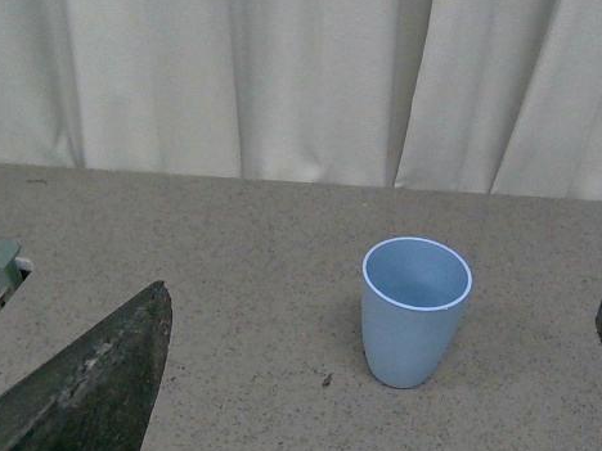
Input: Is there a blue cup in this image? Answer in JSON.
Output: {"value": true}
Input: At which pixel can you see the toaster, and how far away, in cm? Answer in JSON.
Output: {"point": null, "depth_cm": null}
